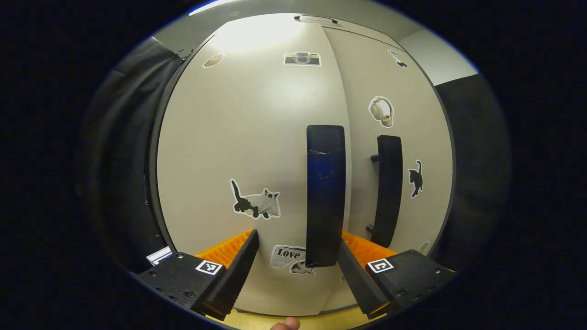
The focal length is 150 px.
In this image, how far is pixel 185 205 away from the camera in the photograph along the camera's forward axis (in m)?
0.14

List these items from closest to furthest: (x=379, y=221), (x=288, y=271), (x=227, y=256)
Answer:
1. (x=227, y=256)
2. (x=379, y=221)
3. (x=288, y=271)

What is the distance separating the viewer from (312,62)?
15.1 cm

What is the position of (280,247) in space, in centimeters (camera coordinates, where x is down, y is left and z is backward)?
(10.1, 1.4, -14.0)

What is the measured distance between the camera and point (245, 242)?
0.11 metres

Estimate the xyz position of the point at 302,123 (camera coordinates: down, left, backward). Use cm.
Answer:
(-5.1, -1.0, -14.6)

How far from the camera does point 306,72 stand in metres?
0.15

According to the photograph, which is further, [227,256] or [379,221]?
[379,221]

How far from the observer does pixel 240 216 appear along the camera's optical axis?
142mm

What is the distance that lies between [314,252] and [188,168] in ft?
0.56

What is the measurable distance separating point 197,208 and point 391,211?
0.706 ft

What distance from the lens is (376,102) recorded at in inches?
6.15

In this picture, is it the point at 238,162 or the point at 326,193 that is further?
the point at 238,162

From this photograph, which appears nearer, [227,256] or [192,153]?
[227,256]

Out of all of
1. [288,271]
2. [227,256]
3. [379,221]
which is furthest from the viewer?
[288,271]

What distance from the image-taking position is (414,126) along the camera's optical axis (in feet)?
0.50

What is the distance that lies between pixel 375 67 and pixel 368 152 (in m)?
0.18

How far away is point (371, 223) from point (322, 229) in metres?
0.09

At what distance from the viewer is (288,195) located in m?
0.14

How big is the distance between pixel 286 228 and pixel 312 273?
85 mm

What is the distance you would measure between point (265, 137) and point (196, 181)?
101 mm

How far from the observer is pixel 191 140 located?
0.15 meters

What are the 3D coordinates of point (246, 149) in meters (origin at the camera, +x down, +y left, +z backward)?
(-0.020, 0.048, -0.145)
